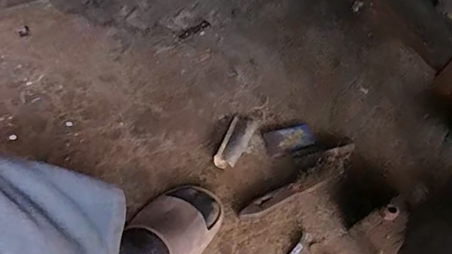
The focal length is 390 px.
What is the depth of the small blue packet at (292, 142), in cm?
82.0
